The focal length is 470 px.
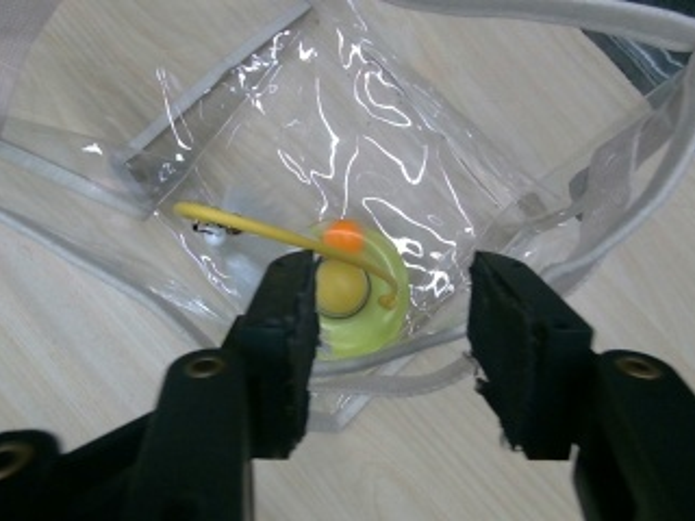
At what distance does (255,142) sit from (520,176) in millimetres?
198

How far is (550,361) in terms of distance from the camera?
7.3cm

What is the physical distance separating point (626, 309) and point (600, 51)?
20.2cm

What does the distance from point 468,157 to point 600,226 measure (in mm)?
210

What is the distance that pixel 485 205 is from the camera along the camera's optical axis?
1.135 feet

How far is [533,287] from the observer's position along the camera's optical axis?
8.7 cm

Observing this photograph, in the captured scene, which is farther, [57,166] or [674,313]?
[674,313]

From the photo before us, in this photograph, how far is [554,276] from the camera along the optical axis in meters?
0.117

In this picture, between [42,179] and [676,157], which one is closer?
[676,157]

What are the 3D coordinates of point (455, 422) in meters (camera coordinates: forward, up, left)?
(0.328, -0.113, -0.075)

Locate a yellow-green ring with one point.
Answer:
[383,315]

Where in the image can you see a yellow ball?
[344,285]

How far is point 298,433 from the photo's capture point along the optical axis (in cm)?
8.3

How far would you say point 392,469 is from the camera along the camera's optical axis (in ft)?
1.058

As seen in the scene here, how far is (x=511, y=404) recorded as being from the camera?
0.269ft

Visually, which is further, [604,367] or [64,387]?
[64,387]

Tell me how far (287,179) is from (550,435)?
0.951ft

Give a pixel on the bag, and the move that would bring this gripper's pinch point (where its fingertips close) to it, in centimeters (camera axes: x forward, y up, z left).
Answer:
[502,142], offset (24.0, 9.7, -10.7)

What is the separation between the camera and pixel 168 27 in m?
0.349

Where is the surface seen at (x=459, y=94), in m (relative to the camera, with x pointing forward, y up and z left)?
(0.355, 0.126, -0.085)
